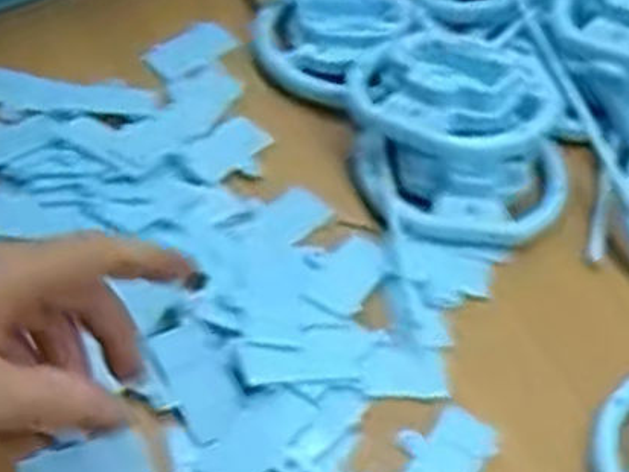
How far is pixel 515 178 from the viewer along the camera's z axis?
0.599 m

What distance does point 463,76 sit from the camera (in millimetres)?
596

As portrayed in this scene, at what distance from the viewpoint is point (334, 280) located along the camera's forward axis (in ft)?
1.850

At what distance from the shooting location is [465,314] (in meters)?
0.570

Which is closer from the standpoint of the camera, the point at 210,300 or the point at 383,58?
the point at 210,300

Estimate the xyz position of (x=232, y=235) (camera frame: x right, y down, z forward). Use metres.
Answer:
(-0.039, 0.000, 0.571)

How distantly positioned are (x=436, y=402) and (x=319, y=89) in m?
0.198

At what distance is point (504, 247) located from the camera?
59.2cm

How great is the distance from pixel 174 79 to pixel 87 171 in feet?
0.283

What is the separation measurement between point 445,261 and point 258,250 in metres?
0.090

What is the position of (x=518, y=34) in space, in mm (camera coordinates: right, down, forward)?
(112, -112, 668)

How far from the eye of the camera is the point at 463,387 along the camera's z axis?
57.1cm

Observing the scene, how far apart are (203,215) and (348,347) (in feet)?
0.320

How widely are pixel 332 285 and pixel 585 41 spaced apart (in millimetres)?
188

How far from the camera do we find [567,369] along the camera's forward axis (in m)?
0.580

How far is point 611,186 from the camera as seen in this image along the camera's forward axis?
0.611 meters

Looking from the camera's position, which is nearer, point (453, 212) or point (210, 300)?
point (210, 300)

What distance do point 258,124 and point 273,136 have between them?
10mm

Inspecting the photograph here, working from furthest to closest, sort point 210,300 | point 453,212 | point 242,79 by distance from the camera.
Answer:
point 242,79
point 453,212
point 210,300

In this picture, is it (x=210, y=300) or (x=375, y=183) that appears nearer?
(x=210, y=300)

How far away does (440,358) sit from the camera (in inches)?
21.46

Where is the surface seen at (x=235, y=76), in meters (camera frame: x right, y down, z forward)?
(-0.043, -0.087, 0.649)

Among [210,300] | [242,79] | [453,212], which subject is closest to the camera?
[210,300]
